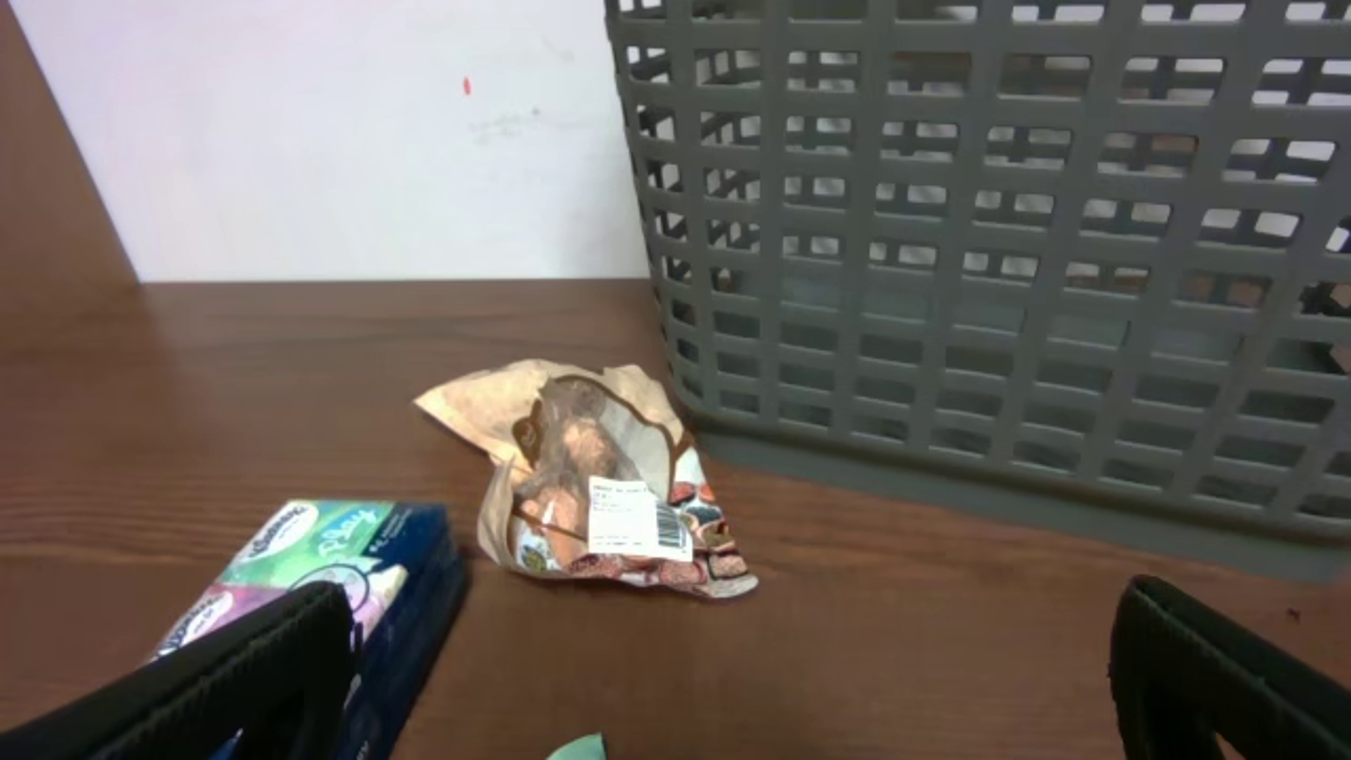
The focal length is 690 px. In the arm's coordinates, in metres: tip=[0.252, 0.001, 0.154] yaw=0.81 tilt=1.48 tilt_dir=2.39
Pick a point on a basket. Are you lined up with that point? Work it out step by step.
Basket: at (1048, 349)
Spot straight below the gripper: below the picture
Offset right in the picture ~ 0.145 m
Offset up in the picture ~ 0.178 m
Picture right, in the arm's axes = (cos(yaw), sin(yaw)) = (cos(0.81), sin(0.81)) = (0.689, 0.724)
Picture up, in the arm's axes = (-sin(yaw), cos(yaw)) = (-0.724, 0.689)
Move = offset right * picture right + offset up * picture up = 0.145 * (0.689, 0.724) + 0.178 * (-0.724, 0.689) = (-0.029, 0.228) m
Target = tip + move = (0.252, 0.001) + (-0.029, 0.228) = (0.223, 0.229) m
Length of the move = sqrt((-0.029)**2 + 0.228**2) = 0.230 m
Lined up (within 0.02 m)? 0.230 >= 0.02, so no
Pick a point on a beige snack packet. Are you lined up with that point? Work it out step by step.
Beige snack packet: at (602, 509)
Spot straight below the gripper: below the picture
Offset right in the picture ~ -0.040 m
Offset up in the picture ~ 0.176 m
Picture right, in the arm's axes = (cos(yaw), sin(yaw)) = (cos(0.81), sin(0.81)) = (0.689, 0.724)
Picture up, in the arm's axes = (-sin(yaw), cos(yaw)) = (-0.724, 0.689)
Move = offset right * picture right + offset up * picture up = -0.040 * (0.689, 0.724) + 0.176 * (-0.724, 0.689) = (-0.155, 0.092) m
Target = tip + move = (0.252, 0.001) + (-0.155, 0.092) = (0.097, 0.093) m
Length of the move = sqrt((-0.155)**2 + 0.092**2) = 0.180 m
Lined up (within 0.02 m)? 0.180 >= 0.02, so no
